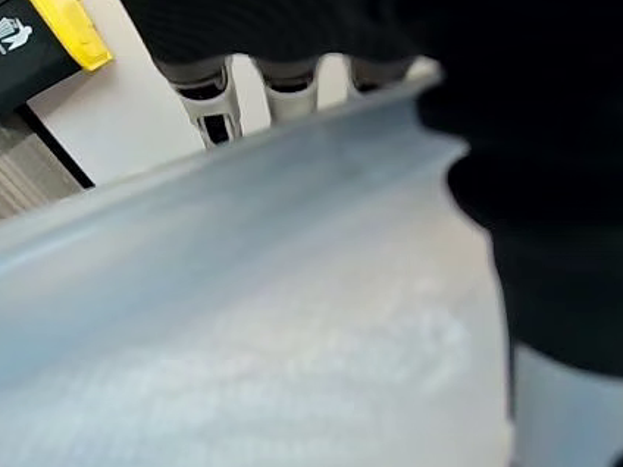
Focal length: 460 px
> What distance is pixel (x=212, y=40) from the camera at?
7.4 cm
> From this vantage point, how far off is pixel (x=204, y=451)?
19.7 cm
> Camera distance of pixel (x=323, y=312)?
15.8 cm
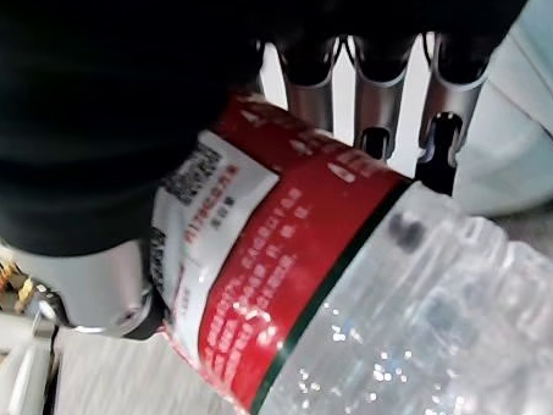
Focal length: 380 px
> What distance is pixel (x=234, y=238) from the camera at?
7.6 cm
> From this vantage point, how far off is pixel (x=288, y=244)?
7.2 cm
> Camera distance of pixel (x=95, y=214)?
6.6 cm
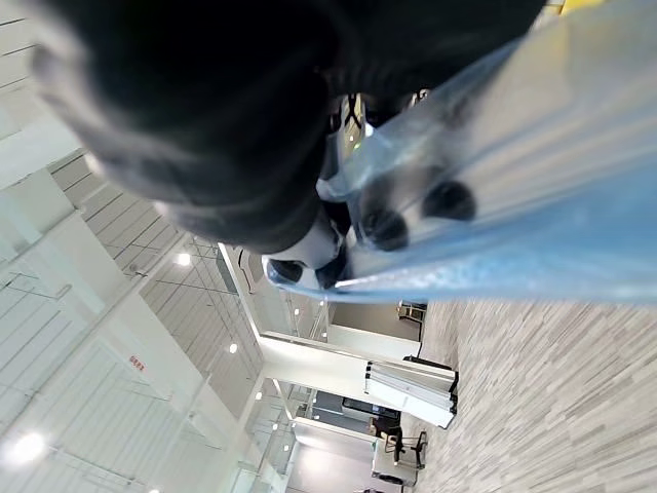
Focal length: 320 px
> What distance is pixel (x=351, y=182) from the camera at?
10.7 cm
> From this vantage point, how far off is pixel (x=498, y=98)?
7.3 cm
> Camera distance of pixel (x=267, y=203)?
6.8 cm
